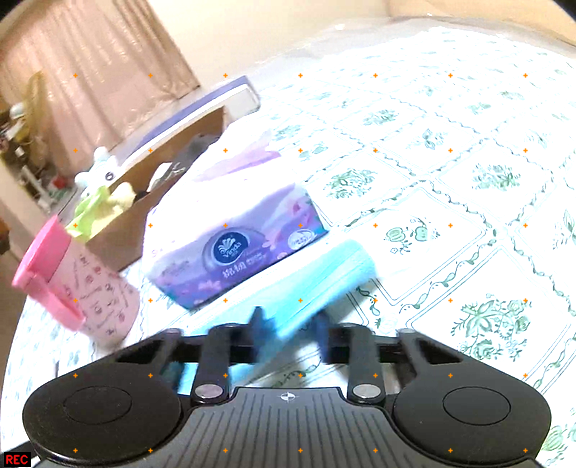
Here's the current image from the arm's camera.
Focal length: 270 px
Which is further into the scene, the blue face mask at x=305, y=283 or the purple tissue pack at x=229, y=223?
purple tissue pack
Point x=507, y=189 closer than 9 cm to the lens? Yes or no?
No.
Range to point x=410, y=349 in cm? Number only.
7.3
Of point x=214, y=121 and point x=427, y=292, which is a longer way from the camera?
point x=214, y=121
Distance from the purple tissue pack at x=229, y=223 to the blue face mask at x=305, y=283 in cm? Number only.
6.8
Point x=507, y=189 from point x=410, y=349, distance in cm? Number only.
17.8
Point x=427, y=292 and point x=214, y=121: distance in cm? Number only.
42.1
